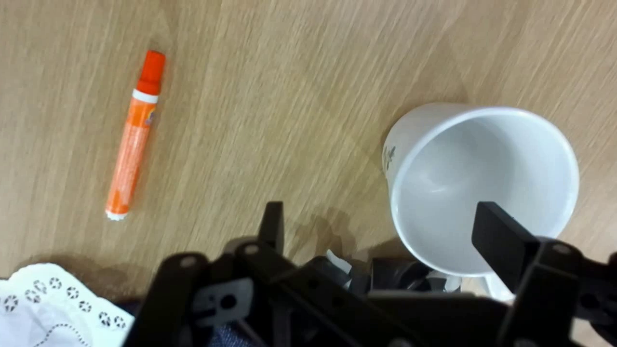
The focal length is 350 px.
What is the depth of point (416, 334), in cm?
7.5
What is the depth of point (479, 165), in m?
0.249
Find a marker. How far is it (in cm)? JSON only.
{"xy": [129, 144], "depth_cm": 24.8}
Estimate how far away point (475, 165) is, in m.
0.251
